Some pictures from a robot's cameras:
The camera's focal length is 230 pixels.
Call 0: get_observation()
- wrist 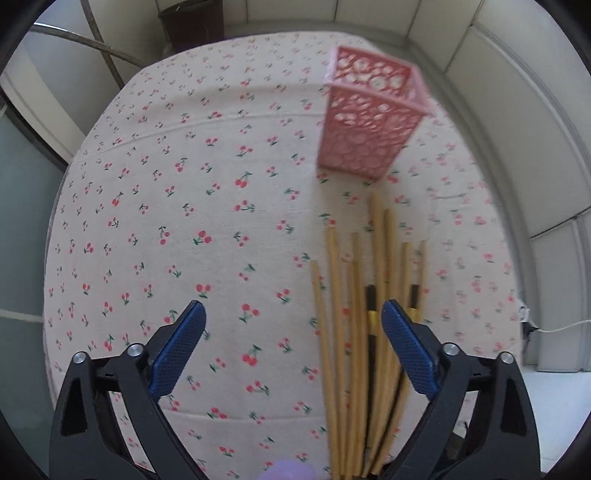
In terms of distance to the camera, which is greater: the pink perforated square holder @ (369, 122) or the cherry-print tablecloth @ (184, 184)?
cherry-print tablecloth
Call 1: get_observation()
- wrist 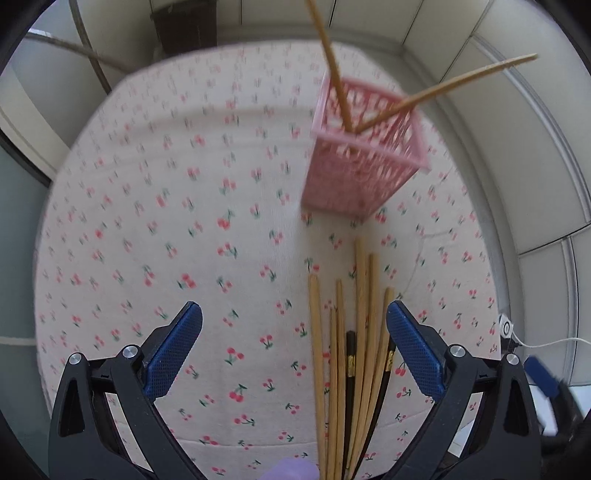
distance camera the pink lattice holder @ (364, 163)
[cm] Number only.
13.3
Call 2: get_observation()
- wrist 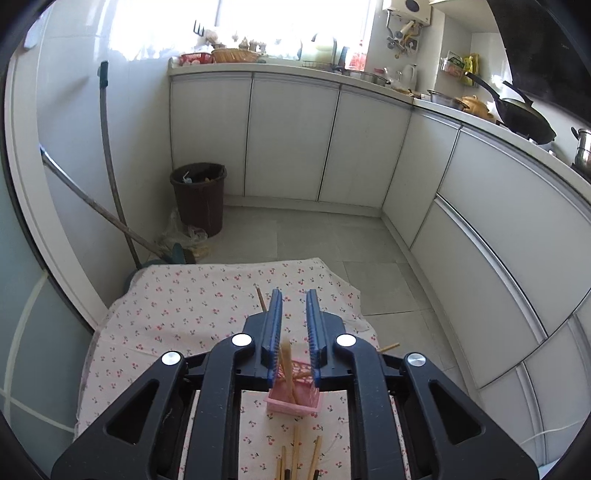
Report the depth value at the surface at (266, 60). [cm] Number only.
111.7
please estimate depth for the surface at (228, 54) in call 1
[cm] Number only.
27.8
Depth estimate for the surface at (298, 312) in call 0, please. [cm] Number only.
17.4
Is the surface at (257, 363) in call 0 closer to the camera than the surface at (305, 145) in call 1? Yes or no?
yes
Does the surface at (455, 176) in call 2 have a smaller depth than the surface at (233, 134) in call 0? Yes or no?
no
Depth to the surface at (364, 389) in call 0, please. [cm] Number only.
15.1
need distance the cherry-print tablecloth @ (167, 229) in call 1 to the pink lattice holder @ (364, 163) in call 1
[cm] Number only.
18.0
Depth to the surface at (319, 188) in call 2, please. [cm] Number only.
120.4
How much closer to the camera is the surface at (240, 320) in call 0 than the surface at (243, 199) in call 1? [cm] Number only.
4.0
